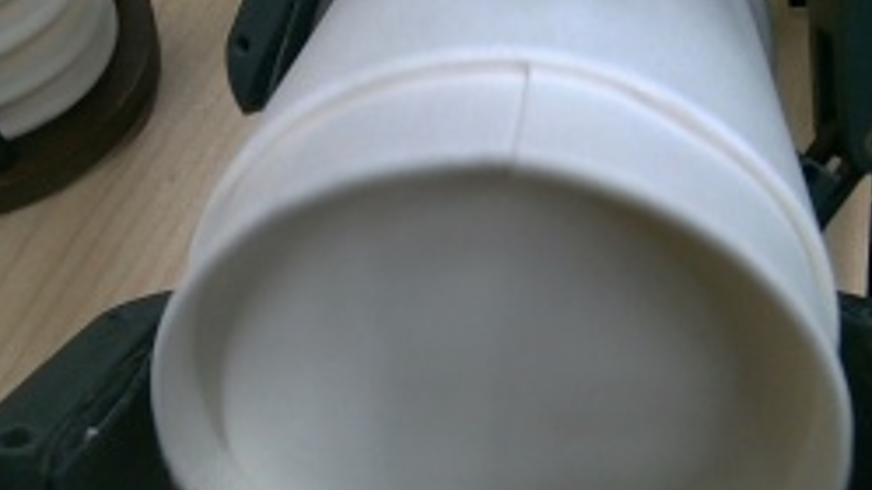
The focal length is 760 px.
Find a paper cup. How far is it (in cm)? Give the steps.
Pixel: (502, 407)
Opposite edges: (190, 266), (828, 266)
Size in pixels = 828 - 190 = 638 px
True size ≈ 5.1 cm
Distance from the camera = focal length · true size / size in pixels = 760 · 5.1 / 638 = 6.1 cm
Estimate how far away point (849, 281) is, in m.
0.216
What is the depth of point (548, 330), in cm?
6.0
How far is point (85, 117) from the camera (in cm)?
19.3
